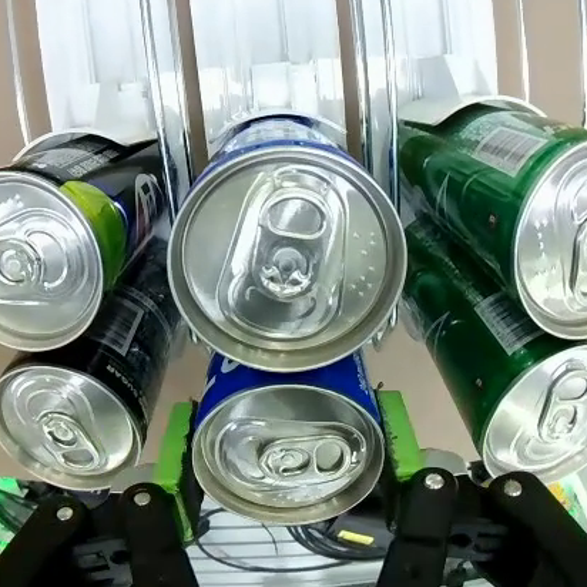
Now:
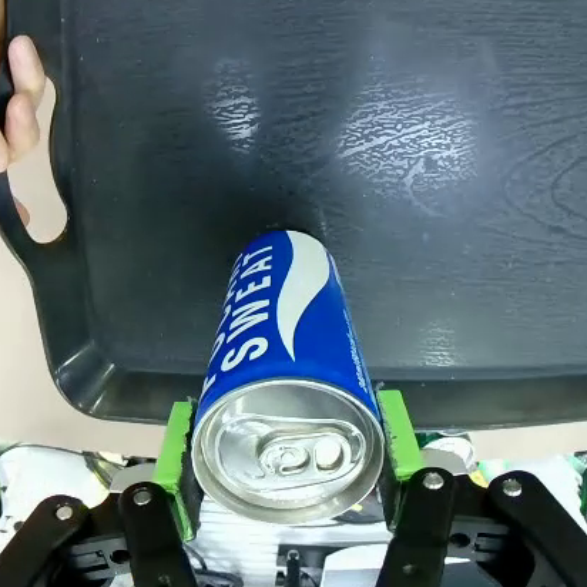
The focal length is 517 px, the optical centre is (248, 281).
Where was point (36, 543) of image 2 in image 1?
on the gripper
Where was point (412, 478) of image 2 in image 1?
on the gripper
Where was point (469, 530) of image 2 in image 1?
on the gripper
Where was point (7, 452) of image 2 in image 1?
out of view
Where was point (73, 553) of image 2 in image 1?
on the gripper
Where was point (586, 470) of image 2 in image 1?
out of view
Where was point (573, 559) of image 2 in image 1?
on the gripper
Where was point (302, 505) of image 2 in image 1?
moved
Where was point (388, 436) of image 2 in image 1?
on the gripper
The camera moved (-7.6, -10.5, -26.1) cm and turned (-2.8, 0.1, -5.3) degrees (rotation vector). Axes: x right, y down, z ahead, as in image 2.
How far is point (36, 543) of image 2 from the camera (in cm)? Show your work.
Same point in image 1: it moves with the camera, so can't triangulate
Depth: about 9.3 cm
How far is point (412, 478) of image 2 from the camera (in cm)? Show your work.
Same point in image 1: it moves with the camera, so can't triangulate
Depth: about 10.4 cm
